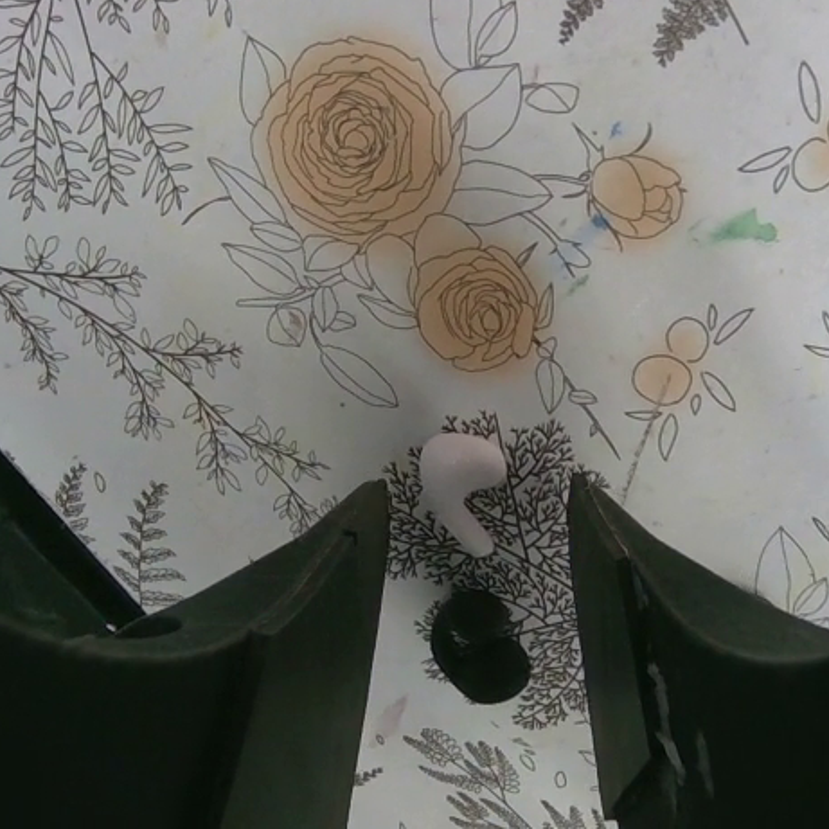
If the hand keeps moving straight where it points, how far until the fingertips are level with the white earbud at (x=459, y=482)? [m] 0.010 meters
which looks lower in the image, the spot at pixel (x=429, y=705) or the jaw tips the spot at pixel (x=429, y=705)
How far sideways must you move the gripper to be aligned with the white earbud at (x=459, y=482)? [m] left by 0.004 meters
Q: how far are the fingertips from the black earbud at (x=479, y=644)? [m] 0.042 meters
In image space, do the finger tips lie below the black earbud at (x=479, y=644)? no
